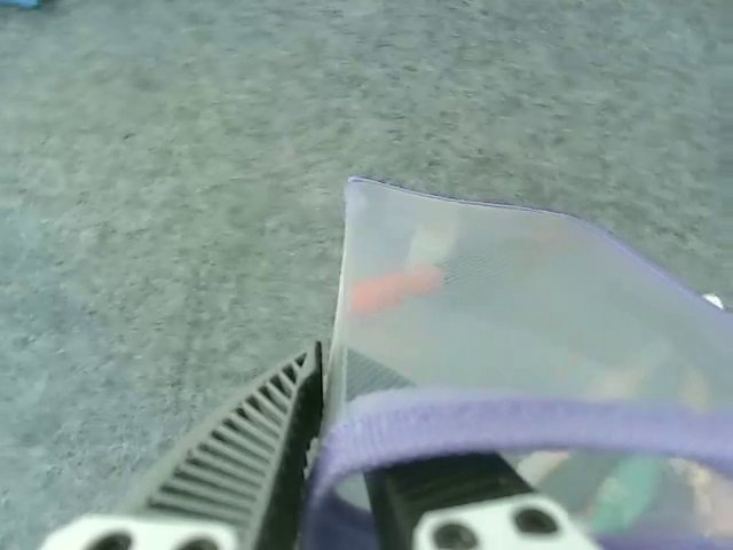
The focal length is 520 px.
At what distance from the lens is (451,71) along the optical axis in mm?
323

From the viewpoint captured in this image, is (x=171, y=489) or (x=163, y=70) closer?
(x=171, y=489)

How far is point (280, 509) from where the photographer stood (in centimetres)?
8.5

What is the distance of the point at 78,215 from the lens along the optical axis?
278 millimetres

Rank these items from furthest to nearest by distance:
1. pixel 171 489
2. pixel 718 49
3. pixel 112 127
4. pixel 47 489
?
pixel 718 49 > pixel 112 127 > pixel 47 489 > pixel 171 489

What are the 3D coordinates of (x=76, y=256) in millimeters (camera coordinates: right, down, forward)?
(-150, -10, 271)

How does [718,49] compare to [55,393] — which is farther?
[718,49]

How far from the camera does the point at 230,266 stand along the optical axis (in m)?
0.273

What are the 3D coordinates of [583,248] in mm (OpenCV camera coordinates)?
(117, -14, 277)

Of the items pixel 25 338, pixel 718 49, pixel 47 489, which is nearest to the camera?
pixel 47 489

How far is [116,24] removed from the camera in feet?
1.053

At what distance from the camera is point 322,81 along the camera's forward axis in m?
0.315

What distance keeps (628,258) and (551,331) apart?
6.9 centimetres

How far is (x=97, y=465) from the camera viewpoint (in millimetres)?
238

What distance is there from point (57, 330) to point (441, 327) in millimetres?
190

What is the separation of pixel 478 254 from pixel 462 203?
0.120 feet

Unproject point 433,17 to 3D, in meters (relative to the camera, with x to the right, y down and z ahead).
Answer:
(0.045, -0.166, 0.336)

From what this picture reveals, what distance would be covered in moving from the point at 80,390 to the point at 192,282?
0.237 feet

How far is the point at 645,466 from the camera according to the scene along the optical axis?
0.232 meters

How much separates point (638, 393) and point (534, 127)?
0.529 ft

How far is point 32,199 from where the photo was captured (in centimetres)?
28.0

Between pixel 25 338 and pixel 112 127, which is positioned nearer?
pixel 25 338

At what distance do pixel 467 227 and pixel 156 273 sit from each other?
0.541 feet
